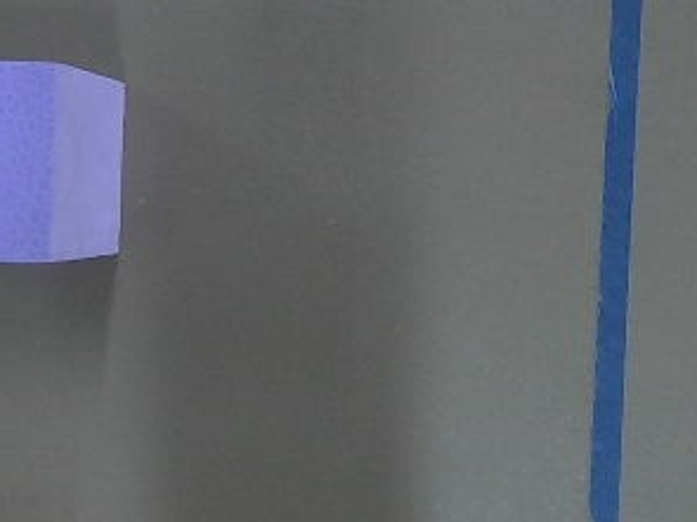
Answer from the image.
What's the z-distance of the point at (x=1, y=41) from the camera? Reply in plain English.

About 39.1 centimetres from the camera.

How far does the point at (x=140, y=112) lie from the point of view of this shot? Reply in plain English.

38.8 centimetres, roughly.

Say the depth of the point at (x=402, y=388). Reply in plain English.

Around 38.5 centimetres.

